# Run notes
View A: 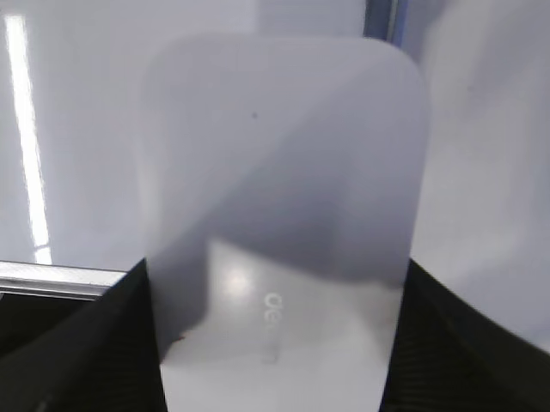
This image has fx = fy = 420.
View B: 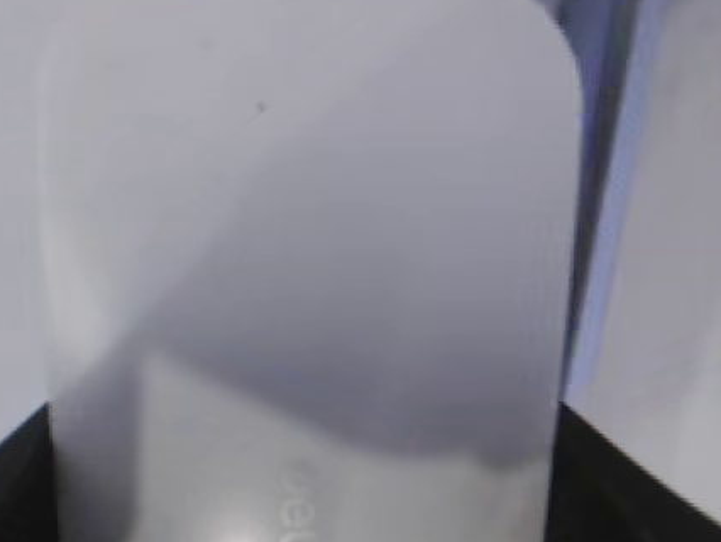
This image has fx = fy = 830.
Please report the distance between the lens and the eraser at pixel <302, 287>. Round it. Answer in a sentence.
The eraser at pixel <302, 287> lies at roughly 9 cm from the camera.
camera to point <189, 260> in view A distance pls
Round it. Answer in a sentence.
By my estimate, point <189, 260> in view A is 10 cm from the camera.
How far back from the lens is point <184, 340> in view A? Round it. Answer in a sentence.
The distance between the lens and point <184, 340> in view A is 11 cm.
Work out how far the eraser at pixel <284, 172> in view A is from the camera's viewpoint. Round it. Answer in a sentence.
Seen from the camera, the eraser at pixel <284, 172> in view A lies at a depth of 9 cm.
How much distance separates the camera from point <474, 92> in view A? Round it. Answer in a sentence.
Relative to the camera, point <474, 92> in view A sits at a depth of 21 cm.
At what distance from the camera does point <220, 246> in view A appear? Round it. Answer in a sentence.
In camera coordinates, point <220, 246> in view A has a depth of 10 cm.
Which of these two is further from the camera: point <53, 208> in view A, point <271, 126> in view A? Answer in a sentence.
Of point <53, 208> in view A and point <271, 126> in view A, the more distant from the viewpoint is point <53, 208> in view A.
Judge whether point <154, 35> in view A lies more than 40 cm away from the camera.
No
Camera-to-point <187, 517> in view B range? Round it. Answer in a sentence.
Relative to the camera, point <187, 517> in view B sits at a depth of 10 cm.
